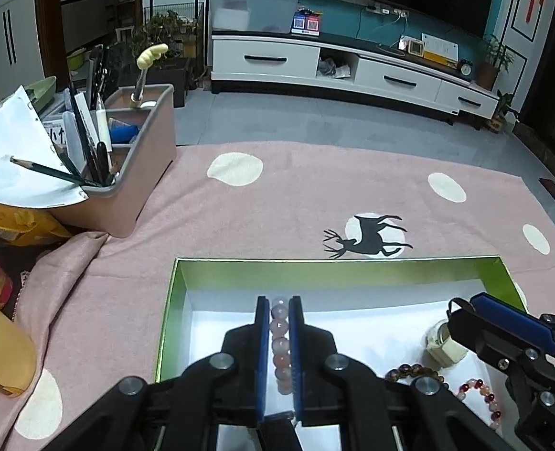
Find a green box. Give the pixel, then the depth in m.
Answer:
(175, 309), 0.170 m

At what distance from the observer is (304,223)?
31.8cm

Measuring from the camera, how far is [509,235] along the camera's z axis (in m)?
0.348

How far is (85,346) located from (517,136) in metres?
3.231

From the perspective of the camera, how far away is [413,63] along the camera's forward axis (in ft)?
4.785

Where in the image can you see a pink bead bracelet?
(280, 348)

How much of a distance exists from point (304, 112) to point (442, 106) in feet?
3.316

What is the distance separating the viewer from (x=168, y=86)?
314 millimetres

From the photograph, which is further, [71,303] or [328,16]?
[328,16]

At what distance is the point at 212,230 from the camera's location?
29.8 cm

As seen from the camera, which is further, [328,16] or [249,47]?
[328,16]

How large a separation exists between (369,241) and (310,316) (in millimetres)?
119

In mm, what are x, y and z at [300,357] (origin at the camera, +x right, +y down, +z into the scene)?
(7, 40, 83)

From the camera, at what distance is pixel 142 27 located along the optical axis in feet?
4.276

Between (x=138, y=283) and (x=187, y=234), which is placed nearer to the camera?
(x=138, y=283)

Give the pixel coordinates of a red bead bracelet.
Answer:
(483, 390)

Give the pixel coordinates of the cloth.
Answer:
(325, 195)

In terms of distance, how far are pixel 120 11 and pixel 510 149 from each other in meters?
4.225

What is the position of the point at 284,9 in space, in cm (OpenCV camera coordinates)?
(4.0, -115.7, 126.5)

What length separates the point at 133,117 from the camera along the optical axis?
0.293 metres

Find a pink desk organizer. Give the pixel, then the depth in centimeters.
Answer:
[134, 152], 26.0 centimeters

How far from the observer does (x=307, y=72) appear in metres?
1.531
